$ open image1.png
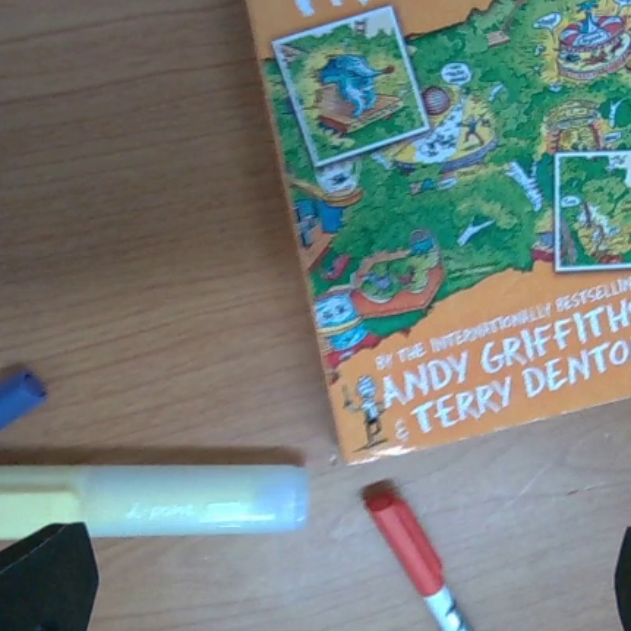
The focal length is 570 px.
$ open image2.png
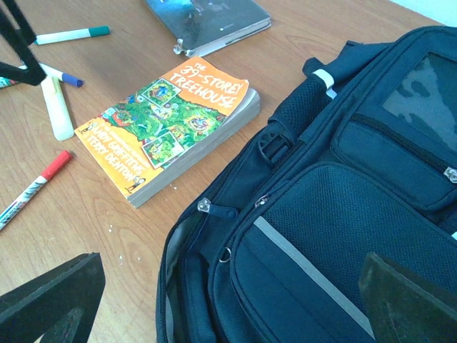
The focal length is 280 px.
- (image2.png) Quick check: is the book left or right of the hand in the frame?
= left
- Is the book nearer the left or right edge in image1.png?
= right
